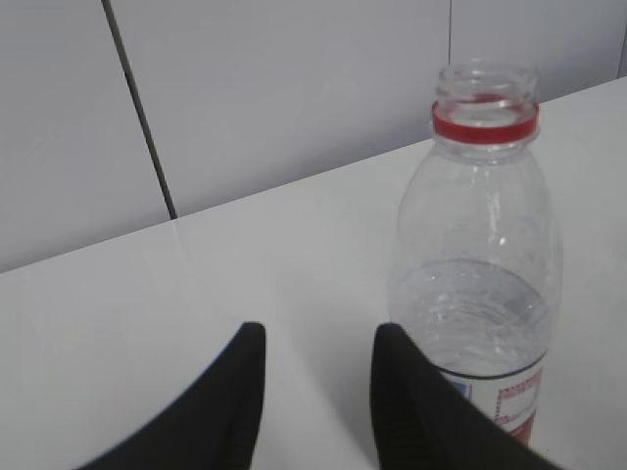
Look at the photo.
<question>what depth is the spot at pixel column 544, row 80 at
A rough figure will do.</question>
<answer>718mm</answer>
<question>What's the depth of the spot at pixel column 285, row 190 in this frame? A rough figure will do.</question>
<answer>548mm</answer>
<question>Please estimate how far the spot at pixel column 313, row 343 lies from the spot at pixel column 418, row 28. A rough figure will do.</question>
<answer>403mm</answer>
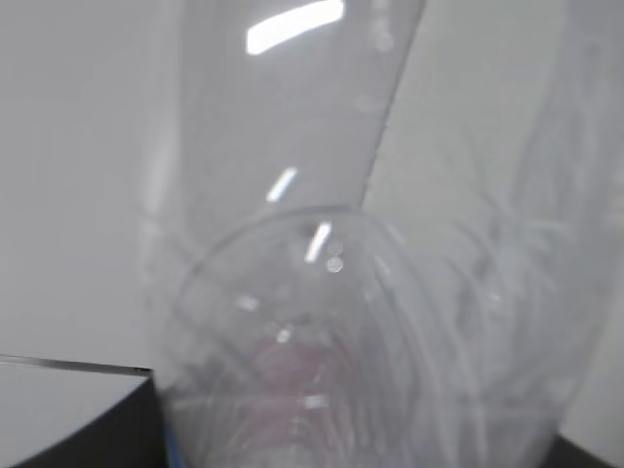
<question>what depth is the spot at pixel column 13, row 128 at
A rough figure will do.</question>
<answer>289mm</answer>
<question>What's the depth of the spot at pixel column 4, row 396 in this frame? A rough figure will do.</question>
<answer>341mm</answer>
<question>Please estimate how far the spot at pixel column 13, row 128 lies from the spot at pixel column 6, row 341. A rough figure will do.</question>
<answer>145mm</answer>
